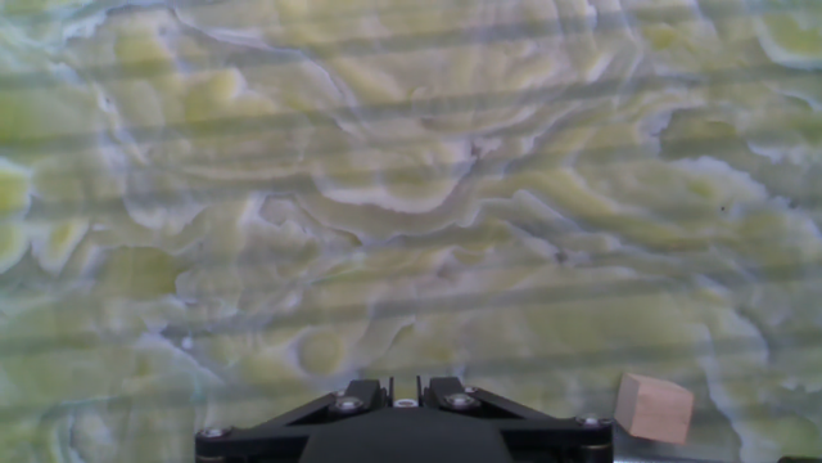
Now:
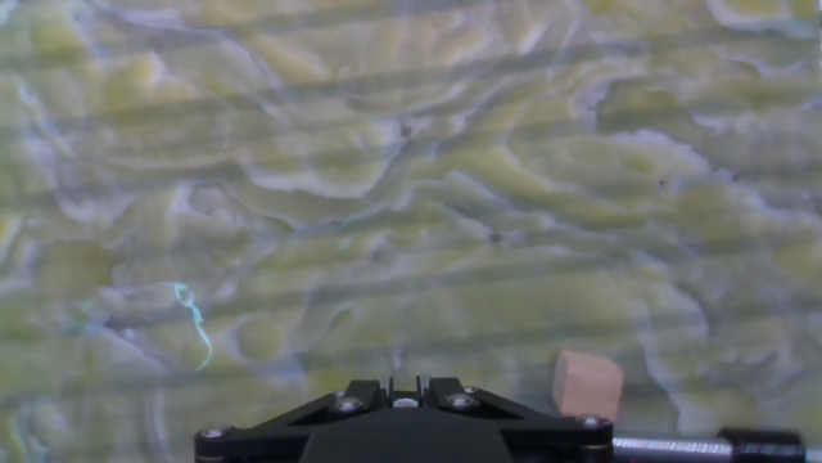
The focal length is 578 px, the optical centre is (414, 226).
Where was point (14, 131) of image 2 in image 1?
[89, 138]
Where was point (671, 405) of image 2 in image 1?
[733, 434]
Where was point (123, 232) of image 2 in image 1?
[191, 239]
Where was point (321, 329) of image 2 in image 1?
[383, 345]
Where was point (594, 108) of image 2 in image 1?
[657, 135]
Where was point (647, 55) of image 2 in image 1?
[706, 88]
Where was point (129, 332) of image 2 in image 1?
[186, 341]
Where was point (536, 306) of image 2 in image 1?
[600, 327]
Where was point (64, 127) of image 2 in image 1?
[140, 136]
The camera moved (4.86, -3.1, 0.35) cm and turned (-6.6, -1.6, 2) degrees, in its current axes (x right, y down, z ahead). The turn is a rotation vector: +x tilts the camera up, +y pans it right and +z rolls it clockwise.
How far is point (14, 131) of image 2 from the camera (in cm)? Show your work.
Match in image 1: (89, 138)
Lens distortion: small
With the camera's turn undone = (89, 138) rotated by (6.6, 1.6, -2) degrees = (99, 82)
Disparity in x = 99 - 14 = 85 px
Pixels from centre = 99 - 414 = -315 px
Depth = (focal length * move right - pixels from centre * move ahead) / disparity = (578 * 4.86 - (-315) * 0.35) / 85 = (2809.08 - (-110.25)) / 85 = 2919.33 / 85 = 34.3 cm
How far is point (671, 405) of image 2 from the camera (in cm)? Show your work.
Match in image 1: (733, 434)
Lens distortion: small
With the camera's turn undone = (733, 434) rotated by (6.6, 1.6, -2) degrees = (749, 353)
Disparity in x = 749 - 671 = 78 px
Pixels from centre = 749 - 414 = 335 px
Depth = (focal length * move right - pixels from centre * move ahead) / disparity = (578 * 4.86 - 335 * 0.35) / 78 = (2809.08 - 117.25) / 78 = 2691.83 / 78 = 34.5 cm
